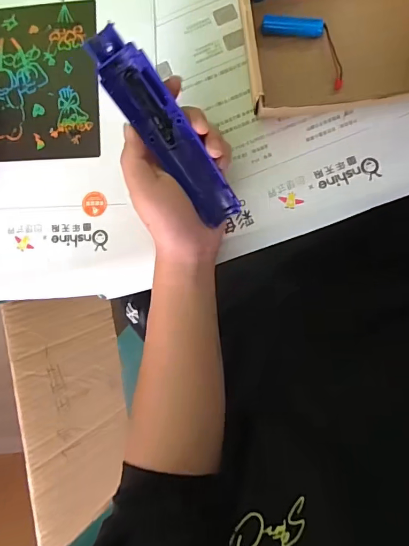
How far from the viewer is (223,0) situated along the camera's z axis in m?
0.34

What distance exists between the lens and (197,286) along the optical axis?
1.117 feet

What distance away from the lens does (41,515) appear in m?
0.58

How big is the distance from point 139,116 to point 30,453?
1.513 feet

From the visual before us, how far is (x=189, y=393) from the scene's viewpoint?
356 mm

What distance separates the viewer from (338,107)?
0.34 meters

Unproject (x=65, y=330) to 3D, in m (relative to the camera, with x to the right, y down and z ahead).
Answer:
(-0.198, 0.075, 0.606)

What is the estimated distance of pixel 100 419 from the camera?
657mm

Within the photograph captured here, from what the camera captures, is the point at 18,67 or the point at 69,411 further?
the point at 69,411

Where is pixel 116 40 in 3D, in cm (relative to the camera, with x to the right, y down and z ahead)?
(-6.4, -17.0, 28.0)

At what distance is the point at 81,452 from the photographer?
0.63 metres

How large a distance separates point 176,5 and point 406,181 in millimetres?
255

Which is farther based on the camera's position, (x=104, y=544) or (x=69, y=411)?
(x=69, y=411)

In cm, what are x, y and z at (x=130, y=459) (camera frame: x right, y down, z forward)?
(-6.0, 14.4, 36.2)

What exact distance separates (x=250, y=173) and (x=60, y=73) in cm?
19.9

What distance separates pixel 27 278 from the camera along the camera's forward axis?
0.38 meters

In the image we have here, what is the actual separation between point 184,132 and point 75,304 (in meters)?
0.39

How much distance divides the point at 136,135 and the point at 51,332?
0.37 metres

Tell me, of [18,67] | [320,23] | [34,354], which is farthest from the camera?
[34,354]

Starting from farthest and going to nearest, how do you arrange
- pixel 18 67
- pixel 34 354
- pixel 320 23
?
1. pixel 34 354
2. pixel 18 67
3. pixel 320 23

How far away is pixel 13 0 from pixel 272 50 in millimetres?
249

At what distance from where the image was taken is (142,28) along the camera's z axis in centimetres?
34.6
